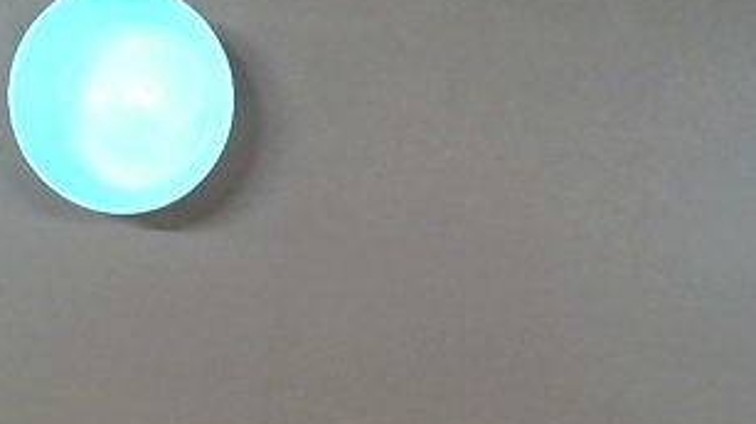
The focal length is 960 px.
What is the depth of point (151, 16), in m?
0.519
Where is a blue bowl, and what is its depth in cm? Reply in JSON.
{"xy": [119, 89], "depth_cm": 53.4}
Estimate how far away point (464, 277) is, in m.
0.547
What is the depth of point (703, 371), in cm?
54.8
